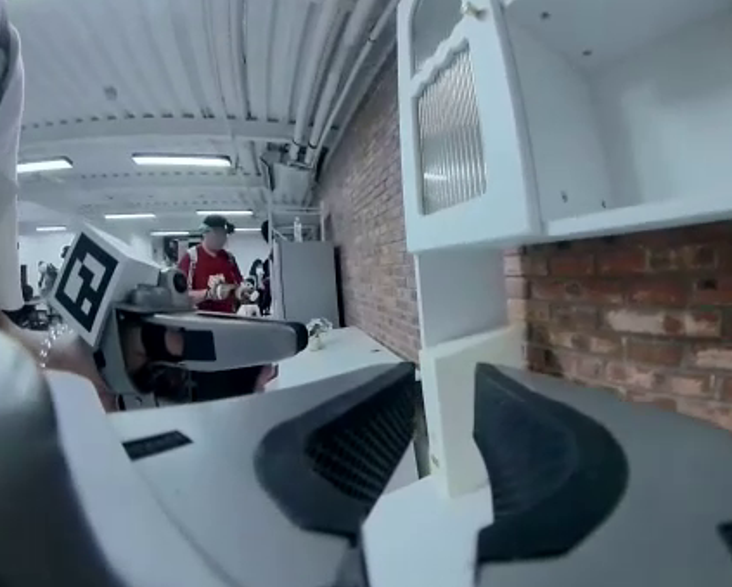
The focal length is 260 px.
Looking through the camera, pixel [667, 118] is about 161 mm away.
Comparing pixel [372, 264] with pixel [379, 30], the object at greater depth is pixel [372, 264].
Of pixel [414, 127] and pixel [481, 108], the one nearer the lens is pixel [481, 108].
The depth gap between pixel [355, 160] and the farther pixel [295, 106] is 481 mm.
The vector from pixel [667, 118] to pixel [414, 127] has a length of 440 mm.
